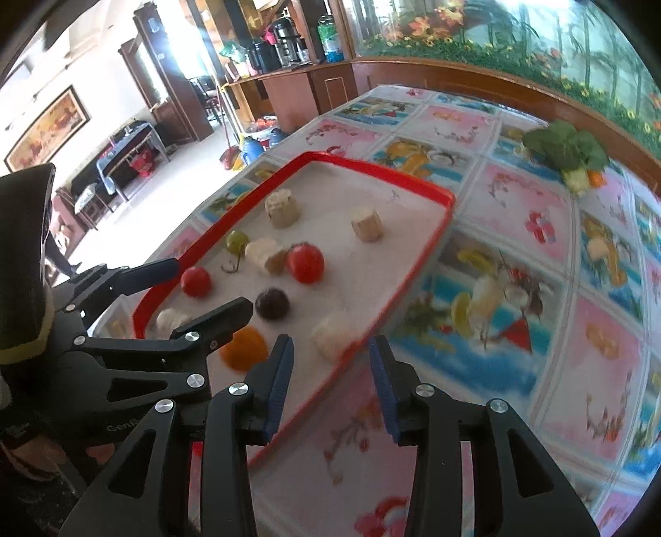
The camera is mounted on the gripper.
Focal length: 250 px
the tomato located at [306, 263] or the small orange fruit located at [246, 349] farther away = tomato
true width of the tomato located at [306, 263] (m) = 0.03
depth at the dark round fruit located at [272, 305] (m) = 0.19
